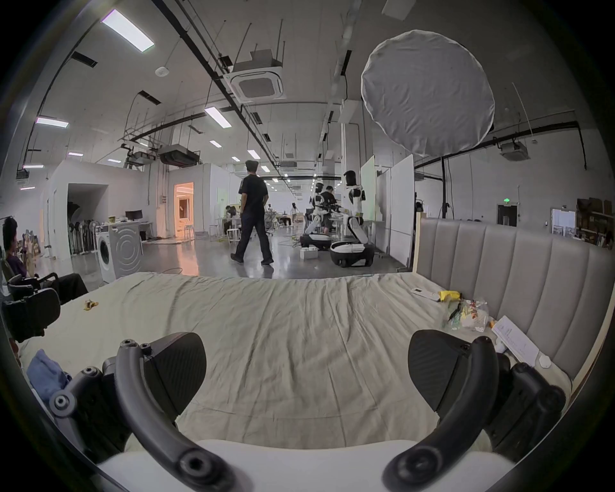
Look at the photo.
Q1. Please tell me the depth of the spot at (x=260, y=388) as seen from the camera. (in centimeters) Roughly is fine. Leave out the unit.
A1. 30

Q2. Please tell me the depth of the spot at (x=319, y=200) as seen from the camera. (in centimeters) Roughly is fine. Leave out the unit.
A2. 387

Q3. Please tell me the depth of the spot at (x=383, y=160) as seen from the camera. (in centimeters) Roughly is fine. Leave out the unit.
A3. 594

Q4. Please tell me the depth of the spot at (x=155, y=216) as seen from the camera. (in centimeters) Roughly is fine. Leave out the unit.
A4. 541

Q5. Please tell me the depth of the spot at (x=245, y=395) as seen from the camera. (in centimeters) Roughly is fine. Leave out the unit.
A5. 27

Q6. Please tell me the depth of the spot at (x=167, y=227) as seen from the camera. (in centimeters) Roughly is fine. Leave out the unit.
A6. 598

